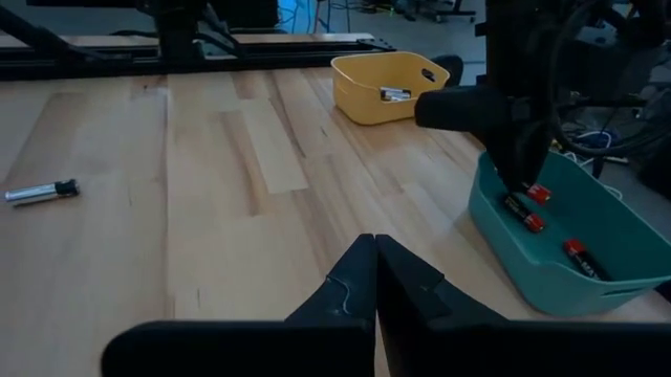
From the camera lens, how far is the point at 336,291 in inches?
2.66

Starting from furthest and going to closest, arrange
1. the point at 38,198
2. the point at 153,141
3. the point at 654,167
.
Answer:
the point at 654,167 > the point at 153,141 > the point at 38,198

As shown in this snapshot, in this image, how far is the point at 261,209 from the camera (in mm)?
320

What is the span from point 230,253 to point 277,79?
1.163 ft

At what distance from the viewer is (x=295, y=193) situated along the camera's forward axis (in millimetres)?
343

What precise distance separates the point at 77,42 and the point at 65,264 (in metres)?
0.465

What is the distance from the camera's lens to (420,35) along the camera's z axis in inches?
146.67

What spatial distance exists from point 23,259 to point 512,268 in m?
0.381

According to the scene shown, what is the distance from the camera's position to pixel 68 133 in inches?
14.98

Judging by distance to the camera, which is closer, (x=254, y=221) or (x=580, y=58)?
(x=580, y=58)

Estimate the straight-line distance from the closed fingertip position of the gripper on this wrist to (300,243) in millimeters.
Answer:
192

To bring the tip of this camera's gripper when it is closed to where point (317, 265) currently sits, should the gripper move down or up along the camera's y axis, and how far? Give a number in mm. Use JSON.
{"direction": "down", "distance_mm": 43}

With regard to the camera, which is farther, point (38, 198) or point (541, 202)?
point (541, 202)

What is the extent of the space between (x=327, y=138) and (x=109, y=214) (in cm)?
24.3

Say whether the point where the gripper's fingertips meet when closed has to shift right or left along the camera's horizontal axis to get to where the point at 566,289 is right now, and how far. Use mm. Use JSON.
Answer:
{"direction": "right", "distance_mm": 148}

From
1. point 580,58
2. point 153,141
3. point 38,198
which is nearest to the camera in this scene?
point 580,58

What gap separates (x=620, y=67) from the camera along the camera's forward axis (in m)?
0.217

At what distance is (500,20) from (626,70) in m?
0.089

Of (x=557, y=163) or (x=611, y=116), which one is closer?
(x=557, y=163)

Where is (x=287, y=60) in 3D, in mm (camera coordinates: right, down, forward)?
(-86, -222, 580)

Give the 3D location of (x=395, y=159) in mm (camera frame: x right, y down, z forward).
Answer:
(68, -37, 406)

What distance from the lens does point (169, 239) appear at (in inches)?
11.16

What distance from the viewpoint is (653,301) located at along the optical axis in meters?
0.285

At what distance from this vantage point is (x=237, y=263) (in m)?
0.272

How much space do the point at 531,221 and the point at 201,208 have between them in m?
0.312

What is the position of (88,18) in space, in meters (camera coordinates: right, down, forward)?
(-0.515, -0.355, 0.696)

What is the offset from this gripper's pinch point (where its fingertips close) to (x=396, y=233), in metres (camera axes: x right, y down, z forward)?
(0.044, 0.021, 0.207)
